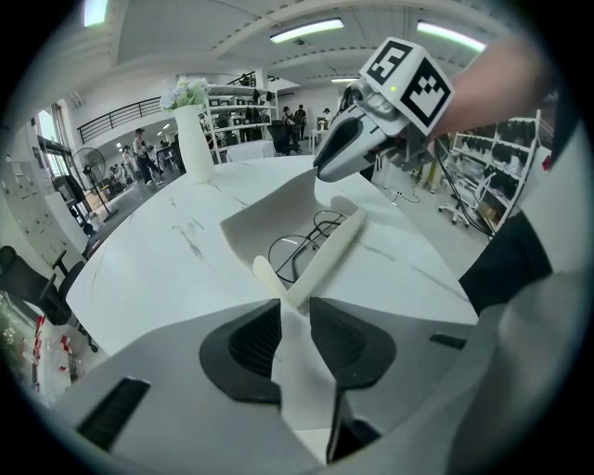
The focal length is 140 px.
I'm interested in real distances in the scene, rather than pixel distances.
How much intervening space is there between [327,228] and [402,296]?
0.378 feet

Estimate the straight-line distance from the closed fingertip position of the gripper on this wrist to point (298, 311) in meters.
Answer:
0.016

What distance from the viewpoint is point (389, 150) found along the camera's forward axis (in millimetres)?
153

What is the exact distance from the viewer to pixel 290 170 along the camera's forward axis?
408 mm

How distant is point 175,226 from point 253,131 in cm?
435.1

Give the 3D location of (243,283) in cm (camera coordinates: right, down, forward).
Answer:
(-5.2, 5.2, 13.4)

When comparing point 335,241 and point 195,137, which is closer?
point 335,241

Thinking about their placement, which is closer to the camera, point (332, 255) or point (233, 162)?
point (332, 255)

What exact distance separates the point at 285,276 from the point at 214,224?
15.5cm

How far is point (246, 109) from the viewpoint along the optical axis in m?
2.367

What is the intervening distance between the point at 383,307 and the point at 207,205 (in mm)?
334

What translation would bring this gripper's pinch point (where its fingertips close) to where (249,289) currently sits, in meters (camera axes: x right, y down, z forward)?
(-0.052, 0.003, 0.019)

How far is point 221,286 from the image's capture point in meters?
0.131

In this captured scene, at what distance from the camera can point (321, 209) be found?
0.216m

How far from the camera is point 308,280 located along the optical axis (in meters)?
0.121

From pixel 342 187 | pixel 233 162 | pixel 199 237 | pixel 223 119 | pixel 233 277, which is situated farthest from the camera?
pixel 223 119

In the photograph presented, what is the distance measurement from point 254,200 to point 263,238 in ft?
0.425

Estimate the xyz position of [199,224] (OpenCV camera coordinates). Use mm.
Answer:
(-165, -13, 215)

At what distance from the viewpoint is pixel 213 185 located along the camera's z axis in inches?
14.07

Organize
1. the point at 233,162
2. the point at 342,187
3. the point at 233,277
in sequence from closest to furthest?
the point at 233,277, the point at 342,187, the point at 233,162

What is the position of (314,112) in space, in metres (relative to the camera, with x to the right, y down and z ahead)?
(0.645, -3.884, 3.680)

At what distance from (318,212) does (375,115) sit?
0.483ft

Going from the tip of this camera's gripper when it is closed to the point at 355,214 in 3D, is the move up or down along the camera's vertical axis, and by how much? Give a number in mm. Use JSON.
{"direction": "up", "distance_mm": 77}

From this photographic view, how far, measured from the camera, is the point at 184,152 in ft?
1.054

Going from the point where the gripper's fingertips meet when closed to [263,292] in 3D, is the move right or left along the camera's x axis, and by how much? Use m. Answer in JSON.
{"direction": "left", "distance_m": 0.038}

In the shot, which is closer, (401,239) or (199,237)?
(401,239)

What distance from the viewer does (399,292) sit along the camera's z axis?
0.113 m
